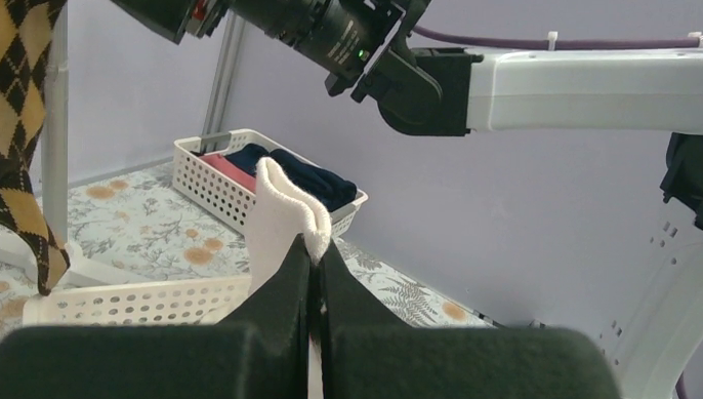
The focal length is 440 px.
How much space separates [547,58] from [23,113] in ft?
1.15

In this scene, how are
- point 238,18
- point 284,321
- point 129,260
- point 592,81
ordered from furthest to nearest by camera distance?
1. point 238,18
2. point 129,260
3. point 592,81
4. point 284,321

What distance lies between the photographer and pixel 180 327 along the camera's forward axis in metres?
0.03

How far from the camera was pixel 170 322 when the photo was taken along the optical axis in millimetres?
464

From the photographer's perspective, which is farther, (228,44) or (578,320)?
(228,44)

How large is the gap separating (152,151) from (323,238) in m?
0.79

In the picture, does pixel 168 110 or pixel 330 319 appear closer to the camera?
pixel 330 319

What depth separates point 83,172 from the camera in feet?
2.28

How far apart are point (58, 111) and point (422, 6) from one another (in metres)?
0.34

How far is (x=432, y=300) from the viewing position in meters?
0.74

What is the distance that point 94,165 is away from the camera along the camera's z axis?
709 mm

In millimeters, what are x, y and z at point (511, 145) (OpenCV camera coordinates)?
(261, -89, 735)

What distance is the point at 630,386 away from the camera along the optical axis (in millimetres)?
407

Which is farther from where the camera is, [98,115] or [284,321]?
[98,115]

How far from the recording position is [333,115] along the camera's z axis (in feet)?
2.76

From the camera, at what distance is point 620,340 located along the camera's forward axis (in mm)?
406

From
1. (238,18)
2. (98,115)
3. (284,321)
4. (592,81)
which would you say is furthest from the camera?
(238,18)

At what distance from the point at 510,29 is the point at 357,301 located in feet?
2.31

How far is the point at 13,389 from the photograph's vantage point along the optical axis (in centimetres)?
3.0

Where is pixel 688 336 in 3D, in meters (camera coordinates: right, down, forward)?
(0.276, 0.113, 0.379)

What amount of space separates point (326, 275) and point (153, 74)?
0.75 metres

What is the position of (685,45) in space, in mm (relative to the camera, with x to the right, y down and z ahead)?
(240, -111, 328)

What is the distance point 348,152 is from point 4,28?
2.097ft
